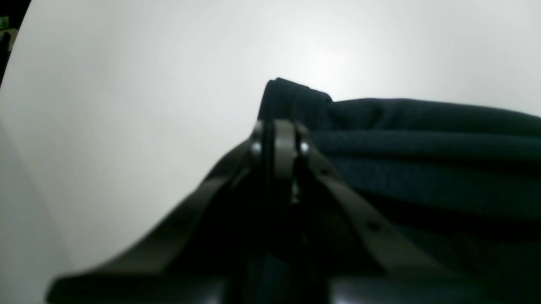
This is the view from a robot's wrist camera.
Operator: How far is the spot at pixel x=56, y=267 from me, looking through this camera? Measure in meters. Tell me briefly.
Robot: Looks like 0.144 m.
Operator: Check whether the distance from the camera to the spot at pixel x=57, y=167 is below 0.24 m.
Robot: Yes.
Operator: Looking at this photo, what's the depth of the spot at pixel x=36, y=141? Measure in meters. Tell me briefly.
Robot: Approximately 0.165 m.
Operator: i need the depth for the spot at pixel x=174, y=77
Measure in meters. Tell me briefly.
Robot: 0.163 m or so.
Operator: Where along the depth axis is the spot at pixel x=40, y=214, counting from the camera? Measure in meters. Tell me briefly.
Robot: Depth: 0.152 m.
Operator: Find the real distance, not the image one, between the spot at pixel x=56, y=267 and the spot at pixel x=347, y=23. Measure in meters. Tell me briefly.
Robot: ~0.250 m
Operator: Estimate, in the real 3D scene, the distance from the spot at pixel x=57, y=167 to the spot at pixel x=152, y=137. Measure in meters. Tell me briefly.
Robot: About 0.073 m, straight-line.
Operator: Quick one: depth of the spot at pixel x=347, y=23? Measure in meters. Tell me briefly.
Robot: Estimated at 0.157 m.
